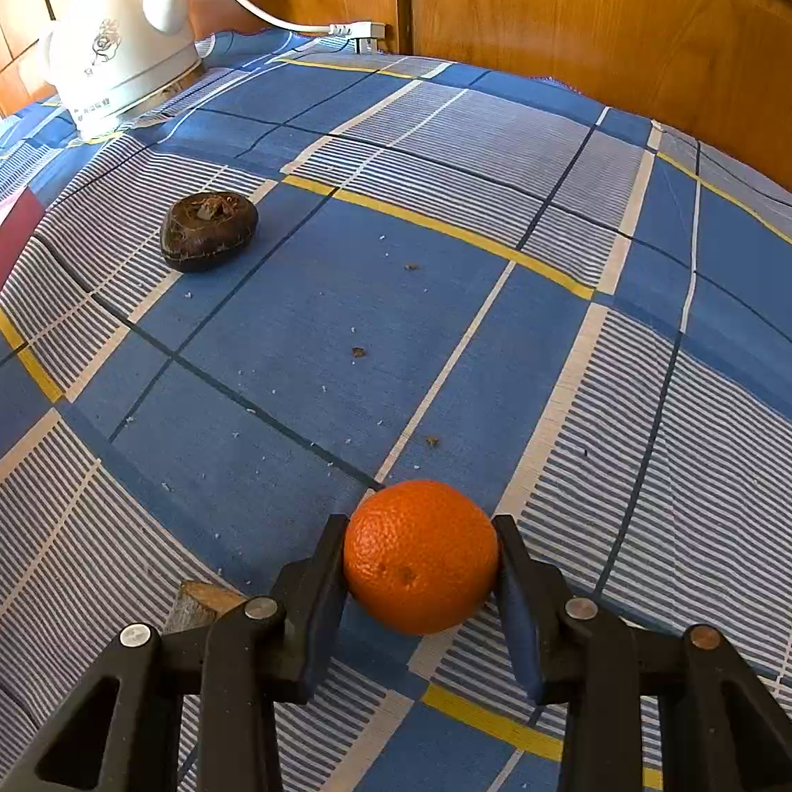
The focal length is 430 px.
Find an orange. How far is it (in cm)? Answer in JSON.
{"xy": [419, 547], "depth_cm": 8.9}
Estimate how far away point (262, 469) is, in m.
0.130
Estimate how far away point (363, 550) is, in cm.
9.3
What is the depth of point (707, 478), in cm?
12.9
